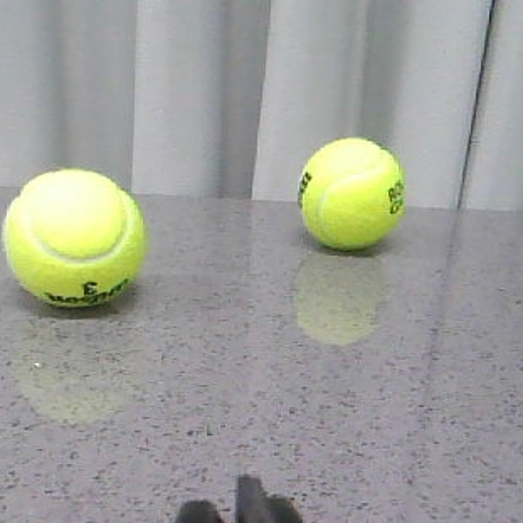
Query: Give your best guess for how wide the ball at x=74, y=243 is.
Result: 6.6 centimetres
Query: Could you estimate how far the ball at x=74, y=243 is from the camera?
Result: 37.5 centimetres
